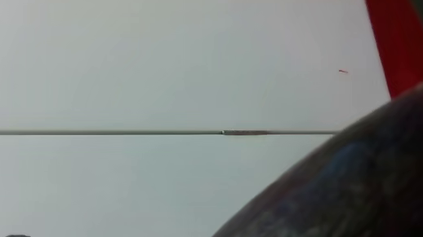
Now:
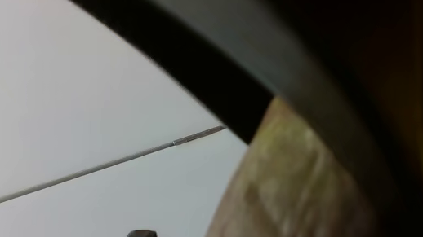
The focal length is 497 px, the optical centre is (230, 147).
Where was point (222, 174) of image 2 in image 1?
[258, 172]
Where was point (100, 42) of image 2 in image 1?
[184, 26]
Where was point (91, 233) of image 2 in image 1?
[137, 187]
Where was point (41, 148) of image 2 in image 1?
[113, 101]
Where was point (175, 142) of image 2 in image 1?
[224, 132]
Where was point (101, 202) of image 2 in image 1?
[152, 163]
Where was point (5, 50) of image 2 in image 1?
[104, 6]
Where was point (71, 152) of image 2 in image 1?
[137, 113]
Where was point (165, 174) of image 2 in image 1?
[211, 157]
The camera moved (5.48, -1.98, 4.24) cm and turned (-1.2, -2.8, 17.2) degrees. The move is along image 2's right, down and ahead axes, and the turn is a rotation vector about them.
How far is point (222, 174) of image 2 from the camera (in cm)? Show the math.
In image 1: (258, 172)
Lens distortion: small
Without the rotation = (258, 172) rotated by (1.2, 2.8, -17.2) degrees = (287, 149)
Shift in x = 287 - 222 = 65 px
Pixels from centre = 287 - 230 = 57 px
Depth = (focal length * move right - pixels from centre * move ahead) / shift = (497 * 5.48 - 57 * 4.24) / 65 = (2723.56 - 241.68) / 65 = 2481.88 / 65 = 38.2 cm
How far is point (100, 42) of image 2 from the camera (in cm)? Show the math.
In image 1: (184, 26)
Lens distortion: small
Without the rotation = (184, 26) rotated by (1.2, 2.8, -17.2) degrees = (173, 31)
Shift in x = 173 - 100 = 73 px
Pixels from centre = 173 - 230 = -57 px
Depth = (focal length * move right - pixels from centre * move ahead) / shift = (497 * 5.48 - (-57) * 4.24) / 73 = (2723.56 - (-241.68)) / 73 = 2965.24 / 73 = 40.6 cm
